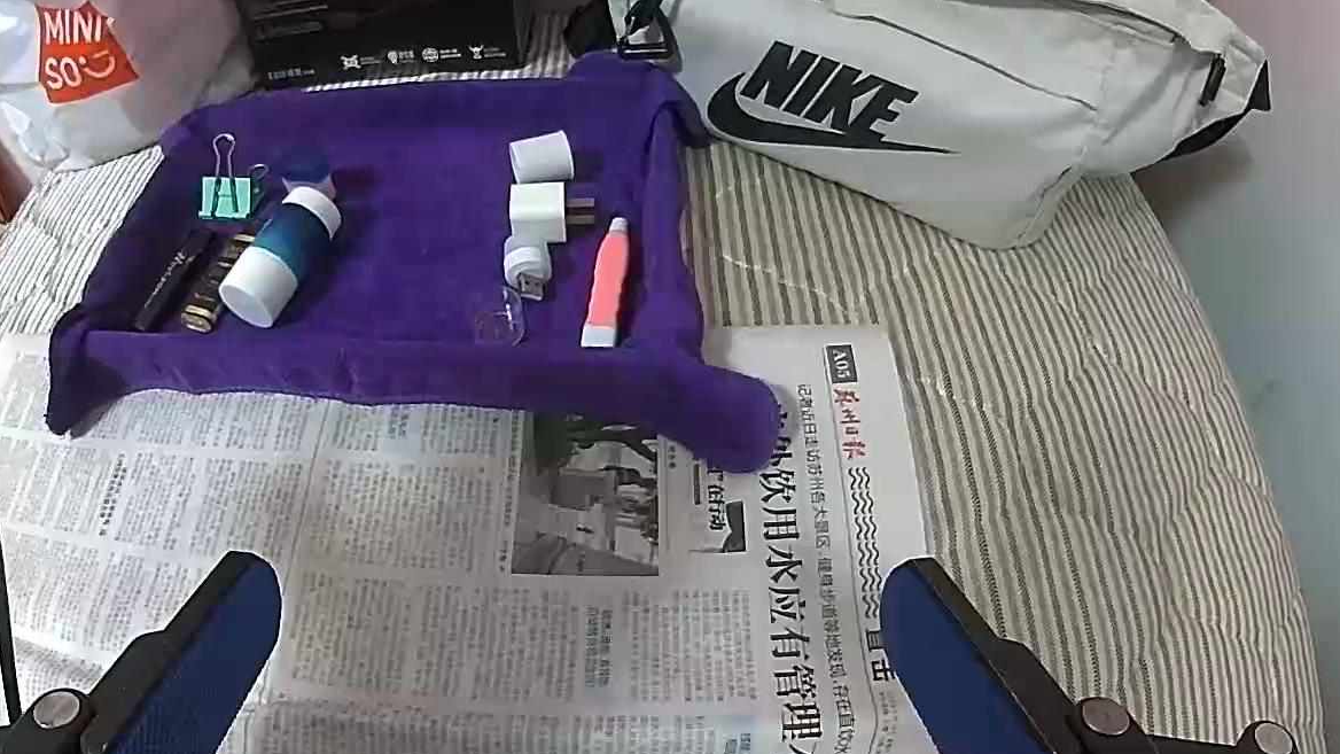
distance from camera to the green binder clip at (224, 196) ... 0.402 meters
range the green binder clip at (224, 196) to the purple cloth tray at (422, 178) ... 0.132 meters
